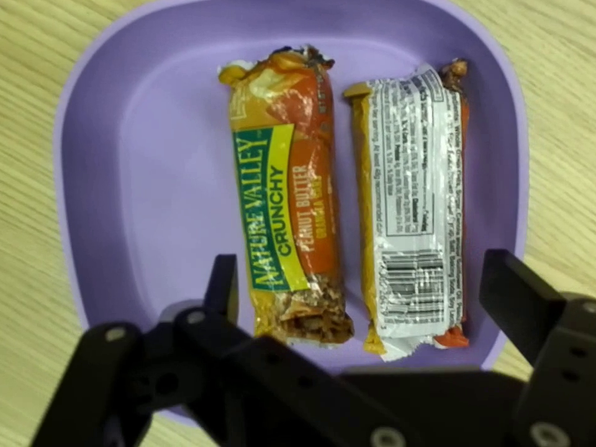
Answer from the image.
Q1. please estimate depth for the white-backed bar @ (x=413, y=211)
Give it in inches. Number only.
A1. 7.0

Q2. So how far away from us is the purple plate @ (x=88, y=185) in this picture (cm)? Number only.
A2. 19.0

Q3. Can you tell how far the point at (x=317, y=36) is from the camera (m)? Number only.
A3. 0.190

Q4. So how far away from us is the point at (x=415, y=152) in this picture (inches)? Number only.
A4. 6.8

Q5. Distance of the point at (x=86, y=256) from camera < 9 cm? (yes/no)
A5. No.

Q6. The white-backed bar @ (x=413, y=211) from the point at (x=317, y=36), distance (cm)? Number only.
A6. 8.4

